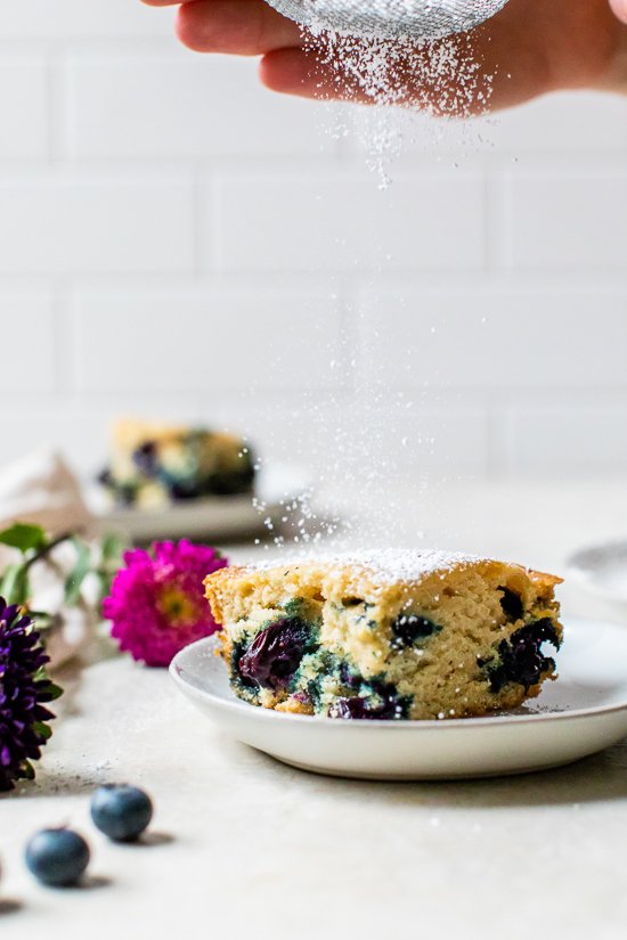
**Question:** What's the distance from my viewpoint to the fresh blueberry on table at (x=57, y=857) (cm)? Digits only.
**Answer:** 42.0

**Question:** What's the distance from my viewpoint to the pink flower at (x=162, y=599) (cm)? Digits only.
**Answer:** 61.1

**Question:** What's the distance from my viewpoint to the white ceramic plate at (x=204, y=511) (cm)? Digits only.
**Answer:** 83.7

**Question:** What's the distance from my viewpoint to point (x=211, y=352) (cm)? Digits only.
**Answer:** 114.1

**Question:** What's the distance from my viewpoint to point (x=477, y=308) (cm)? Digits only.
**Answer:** 113.0

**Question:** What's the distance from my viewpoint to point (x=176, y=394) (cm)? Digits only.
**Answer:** 114.9

